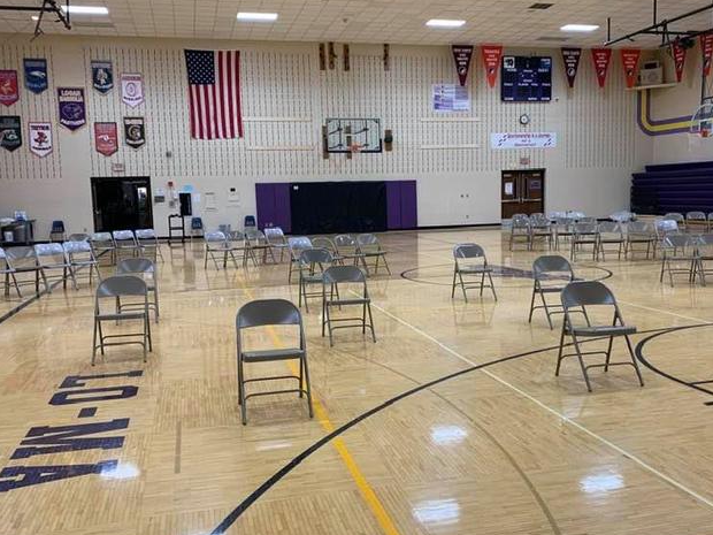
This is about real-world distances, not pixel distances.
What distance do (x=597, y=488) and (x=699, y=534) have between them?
2.16ft

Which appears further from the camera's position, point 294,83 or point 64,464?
point 294,83

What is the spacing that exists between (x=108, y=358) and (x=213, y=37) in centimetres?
1841

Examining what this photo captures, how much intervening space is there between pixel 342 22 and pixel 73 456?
762 inches

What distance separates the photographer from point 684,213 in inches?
995

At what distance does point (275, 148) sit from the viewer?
82.3 ft

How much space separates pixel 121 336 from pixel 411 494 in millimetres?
5194

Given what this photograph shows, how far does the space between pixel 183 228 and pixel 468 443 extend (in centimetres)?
2055

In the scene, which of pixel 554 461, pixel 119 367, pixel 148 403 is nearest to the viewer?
pixel 554 461

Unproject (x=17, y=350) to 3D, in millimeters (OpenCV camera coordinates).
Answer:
(-3823, 939, 8079)

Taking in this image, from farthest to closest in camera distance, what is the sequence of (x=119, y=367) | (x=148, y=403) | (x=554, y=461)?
1. (x=119, y=367)
2. (x=148, y=403)
3. (x=554, y=461)

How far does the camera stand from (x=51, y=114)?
2335 centimetres

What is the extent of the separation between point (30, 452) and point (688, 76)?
87.7ft

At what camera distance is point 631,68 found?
26.9m

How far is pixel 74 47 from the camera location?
2335 centimetres

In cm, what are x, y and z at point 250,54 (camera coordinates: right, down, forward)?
(-365, -732, 2455)

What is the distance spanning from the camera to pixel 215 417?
5.52 m

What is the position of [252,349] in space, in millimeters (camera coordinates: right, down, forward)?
(-1141, 899, 7759)

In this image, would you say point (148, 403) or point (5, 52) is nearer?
point (148, 403)

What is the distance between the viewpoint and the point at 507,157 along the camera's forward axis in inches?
1074

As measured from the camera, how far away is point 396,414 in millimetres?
5435

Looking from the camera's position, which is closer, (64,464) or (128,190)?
(64,464)

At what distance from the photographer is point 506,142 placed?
89.1 feet
